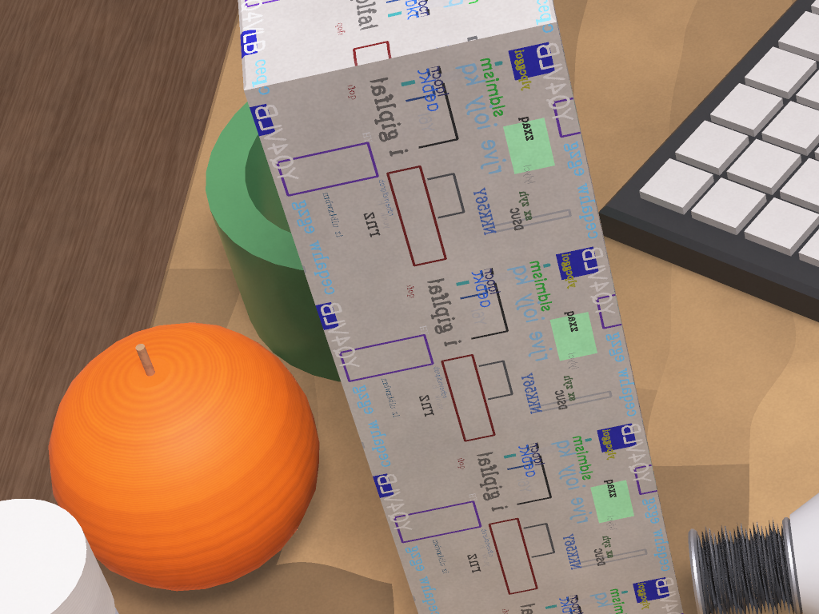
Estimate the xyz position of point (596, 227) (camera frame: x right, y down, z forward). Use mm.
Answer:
(42, -18, 575)

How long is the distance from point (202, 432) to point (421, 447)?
0.08 metres

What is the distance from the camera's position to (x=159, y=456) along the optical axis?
674 millimetres

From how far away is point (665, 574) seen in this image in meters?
0.66

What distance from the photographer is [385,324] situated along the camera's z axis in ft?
1.94

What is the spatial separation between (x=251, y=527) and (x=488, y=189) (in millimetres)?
159

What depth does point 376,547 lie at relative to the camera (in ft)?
2.36

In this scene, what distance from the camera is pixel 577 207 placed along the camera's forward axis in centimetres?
57.1

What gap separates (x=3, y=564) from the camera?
42.9 cm

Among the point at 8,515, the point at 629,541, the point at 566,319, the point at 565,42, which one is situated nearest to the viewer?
the point at 8,515

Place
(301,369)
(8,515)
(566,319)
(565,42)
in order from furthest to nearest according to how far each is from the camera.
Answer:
(565,42), (301,369), (566,319), (8,515)

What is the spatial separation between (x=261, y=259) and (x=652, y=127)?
149 millimetres

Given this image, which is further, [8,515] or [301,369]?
[301,369]

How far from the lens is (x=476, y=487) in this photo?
633 mm

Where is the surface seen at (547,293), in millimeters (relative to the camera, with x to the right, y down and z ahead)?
(32, -3, 588)

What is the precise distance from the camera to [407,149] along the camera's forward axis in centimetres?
55.4

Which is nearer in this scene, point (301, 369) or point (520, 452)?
point (520, 452)

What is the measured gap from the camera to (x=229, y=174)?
76.9 cm

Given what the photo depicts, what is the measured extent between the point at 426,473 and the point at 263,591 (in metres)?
0.11

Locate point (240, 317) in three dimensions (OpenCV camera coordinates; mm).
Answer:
(-53, 3, 795)

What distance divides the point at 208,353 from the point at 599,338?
13.4cm

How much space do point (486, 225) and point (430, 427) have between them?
0.07 m

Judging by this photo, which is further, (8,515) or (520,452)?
(520,452)
